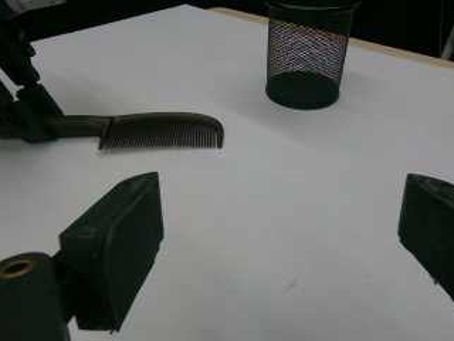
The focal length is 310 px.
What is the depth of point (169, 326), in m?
0.16
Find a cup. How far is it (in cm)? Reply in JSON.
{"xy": [309, 23], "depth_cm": 26.6}
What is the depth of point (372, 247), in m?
0.20
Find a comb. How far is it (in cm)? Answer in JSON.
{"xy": [151, 130], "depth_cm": 28.3}
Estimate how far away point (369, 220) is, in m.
0.21
